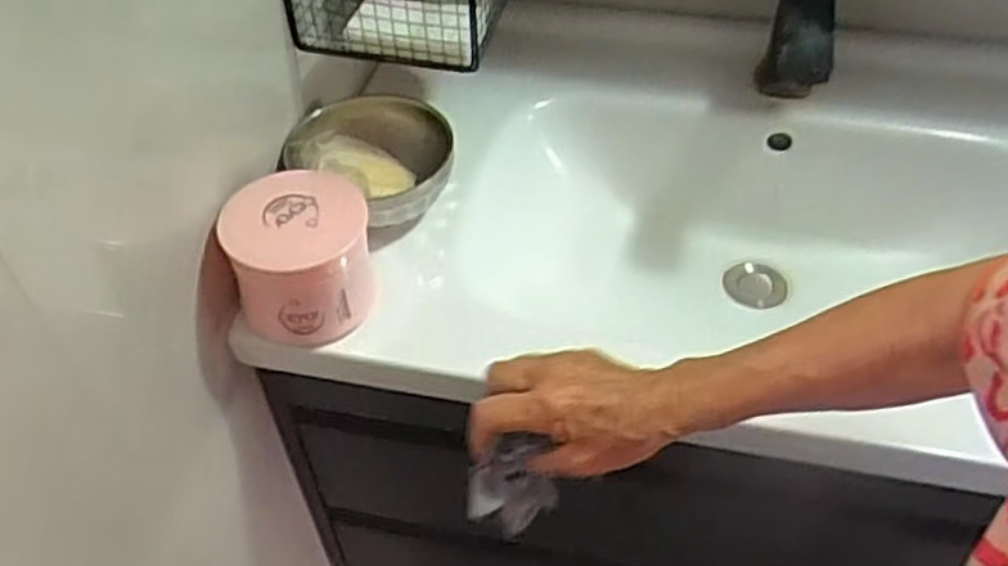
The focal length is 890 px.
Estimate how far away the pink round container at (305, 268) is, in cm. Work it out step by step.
Endpoints: (295, 169), (296, 346)
Physical size ≈ 12.7 cm
Apparent size = √((296 − 295)² + (346 − 169)²) = 177 px
Distance from the camera = focal length × physical size ÷ apparent size = 890 × 12.7 ÷ 177 = 63.9 cm
